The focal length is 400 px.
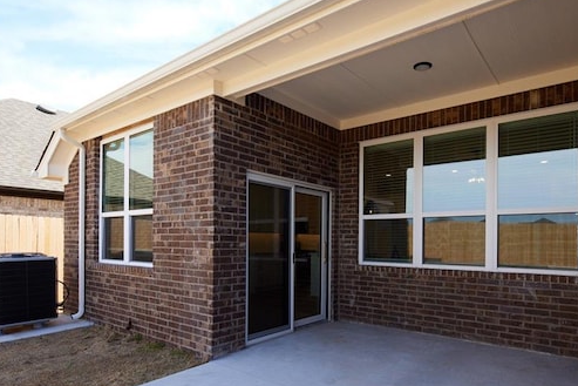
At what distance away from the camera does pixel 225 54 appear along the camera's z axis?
406cm

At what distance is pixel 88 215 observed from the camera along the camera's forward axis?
6.87 m

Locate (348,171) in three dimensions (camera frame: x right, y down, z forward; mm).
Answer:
(978, -345, 6347)

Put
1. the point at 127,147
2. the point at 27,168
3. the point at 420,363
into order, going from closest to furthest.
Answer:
the point at 420,363, the point at 127,147, the point at 27,168

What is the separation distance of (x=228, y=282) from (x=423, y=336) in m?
2.69

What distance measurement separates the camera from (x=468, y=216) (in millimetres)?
5015

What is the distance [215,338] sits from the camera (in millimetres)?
4529

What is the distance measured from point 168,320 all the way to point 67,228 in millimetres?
3446

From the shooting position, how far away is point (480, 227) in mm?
4912

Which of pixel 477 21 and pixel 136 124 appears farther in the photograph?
pixel 136 124

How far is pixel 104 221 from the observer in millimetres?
6697

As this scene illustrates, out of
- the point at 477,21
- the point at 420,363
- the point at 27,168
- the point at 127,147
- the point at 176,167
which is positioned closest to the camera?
the point at 477,21

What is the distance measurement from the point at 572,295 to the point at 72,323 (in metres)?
7.05

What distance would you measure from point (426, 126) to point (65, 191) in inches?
255

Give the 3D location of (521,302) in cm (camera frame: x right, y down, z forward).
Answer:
(274, 128, 451)

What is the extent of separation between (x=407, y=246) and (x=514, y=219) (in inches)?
58.2

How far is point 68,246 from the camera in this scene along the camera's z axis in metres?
7.34

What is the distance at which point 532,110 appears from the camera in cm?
451

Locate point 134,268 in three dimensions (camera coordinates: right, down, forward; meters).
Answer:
(-2.13, 1.03, 5.76)

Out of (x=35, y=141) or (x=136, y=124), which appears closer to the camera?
(x=136, y=124)

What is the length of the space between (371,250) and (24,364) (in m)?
4.51

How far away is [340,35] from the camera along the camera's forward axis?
3.52 meters
